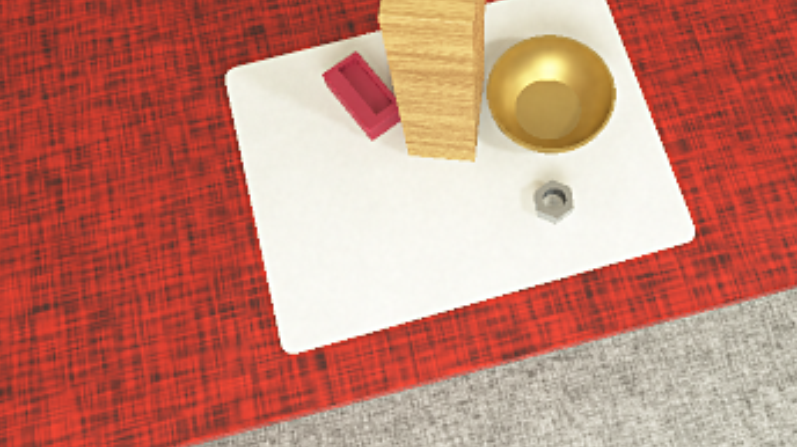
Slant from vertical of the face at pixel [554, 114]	90 degrees
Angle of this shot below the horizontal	71 degrees
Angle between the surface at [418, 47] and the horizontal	90 degrees
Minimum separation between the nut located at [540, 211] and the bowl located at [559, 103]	0.9 in
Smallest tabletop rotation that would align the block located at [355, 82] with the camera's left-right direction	53 degrees
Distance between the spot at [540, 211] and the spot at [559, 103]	4.5 in
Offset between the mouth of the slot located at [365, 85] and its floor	0.4 in
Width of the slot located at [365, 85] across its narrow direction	0.8 in
